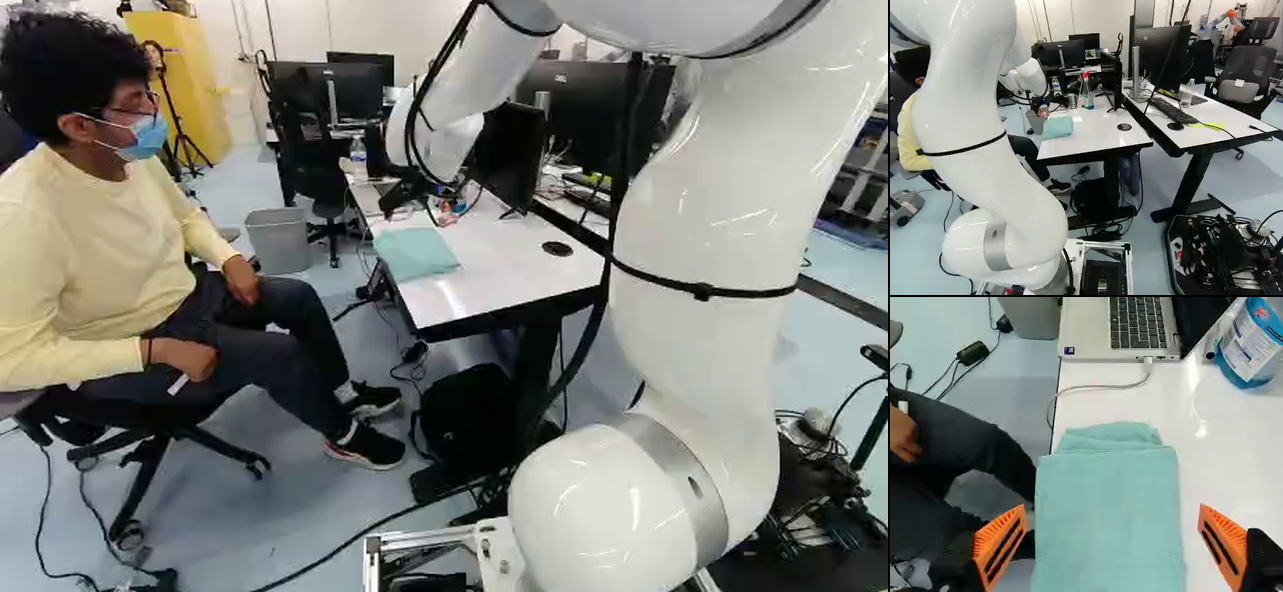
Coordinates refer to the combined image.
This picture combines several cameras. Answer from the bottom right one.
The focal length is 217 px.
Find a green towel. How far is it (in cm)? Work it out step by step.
Location: (1110, 563)
Opposite edges: (1035, 531), (1180, 528)
Size in the image = sqrt((1180 - 1035)**2 + (531 - 528)**2) = 145 px
Actual size ~ 18.7 cm
Distance from the camera = focal length * actual size / size in the image = 217 * 18.7 / 145 = 28.0 cm
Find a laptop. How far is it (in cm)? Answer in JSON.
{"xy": [1122, 309], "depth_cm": 42.7}
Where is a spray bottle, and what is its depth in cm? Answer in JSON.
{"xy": [1268, 331], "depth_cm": 29.1}
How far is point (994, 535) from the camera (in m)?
0.14
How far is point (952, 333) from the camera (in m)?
1.48
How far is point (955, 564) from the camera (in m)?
0.10
